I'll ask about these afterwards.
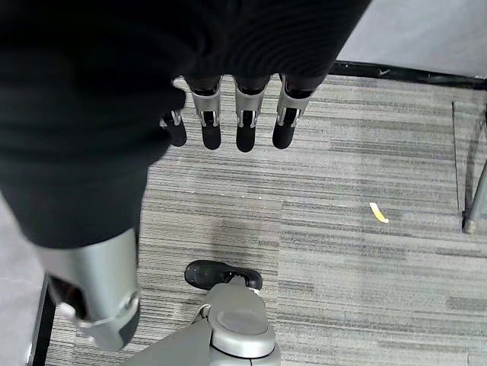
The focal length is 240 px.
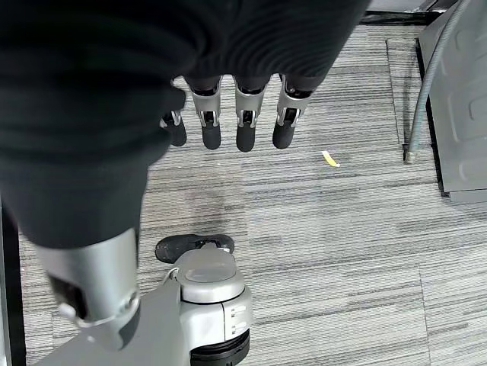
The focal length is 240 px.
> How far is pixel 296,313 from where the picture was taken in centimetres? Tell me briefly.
Looks like 63.6 centimetres.
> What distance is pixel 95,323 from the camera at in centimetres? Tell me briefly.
About 7.3 centimetres from the camera.
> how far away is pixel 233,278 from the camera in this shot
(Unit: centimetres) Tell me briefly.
I'd estimate 28.9 centimetres.
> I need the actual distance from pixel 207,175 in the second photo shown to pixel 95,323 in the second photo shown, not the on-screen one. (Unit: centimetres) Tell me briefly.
About 58.5 centimetres, straight-line.
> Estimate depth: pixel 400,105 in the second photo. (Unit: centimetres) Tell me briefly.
I'd say 71.1 centimetres.
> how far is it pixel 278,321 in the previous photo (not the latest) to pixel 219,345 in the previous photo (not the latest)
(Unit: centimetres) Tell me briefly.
Around 42.4 centimetres, point to point.
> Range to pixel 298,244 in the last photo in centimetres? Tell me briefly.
65.3 centimetres or so.
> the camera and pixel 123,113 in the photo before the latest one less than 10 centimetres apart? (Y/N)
Y
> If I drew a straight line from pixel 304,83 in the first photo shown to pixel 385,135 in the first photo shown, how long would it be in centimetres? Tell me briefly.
Straight line: 72.2 centimetres.
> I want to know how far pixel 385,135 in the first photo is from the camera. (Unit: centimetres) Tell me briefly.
Pixel 385,135 in the first photo sits about 69.2 centimetres away.
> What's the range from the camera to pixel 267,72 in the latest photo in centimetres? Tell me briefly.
9.8 centimetres, roughly.
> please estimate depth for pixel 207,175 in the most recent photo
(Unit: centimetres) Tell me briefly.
It's about 65.0 centimetres away.
